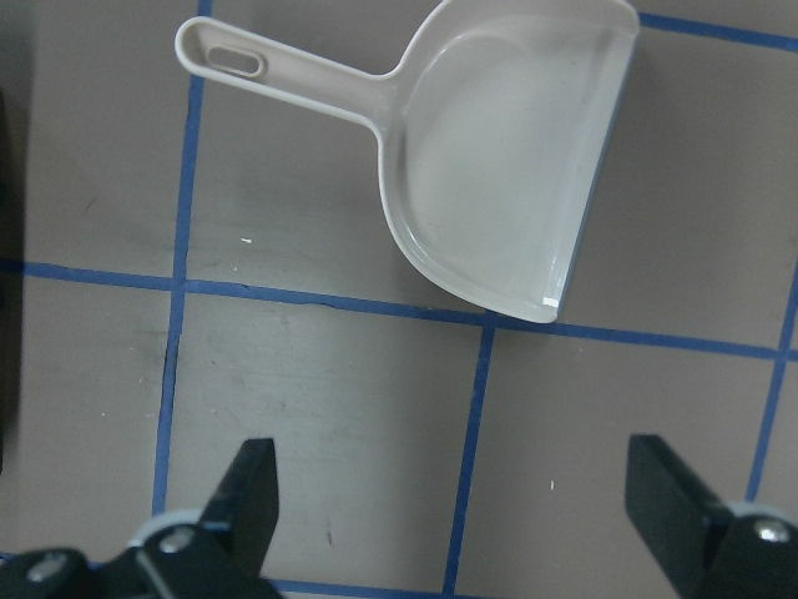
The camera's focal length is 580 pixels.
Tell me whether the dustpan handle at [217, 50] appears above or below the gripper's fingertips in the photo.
In the photo, the dustpan handle at [217, 50] is above the gripper's fingertips.
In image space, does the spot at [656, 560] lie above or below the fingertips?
The spot at [656, 560] appears below the fingertips in the 2D image.
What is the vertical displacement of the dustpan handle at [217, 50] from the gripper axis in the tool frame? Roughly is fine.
Just 0.15 metres up.
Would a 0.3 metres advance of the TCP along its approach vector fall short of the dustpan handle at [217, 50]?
no
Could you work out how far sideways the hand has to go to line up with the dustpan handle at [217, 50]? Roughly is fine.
Something like 0.14 metres to the left.
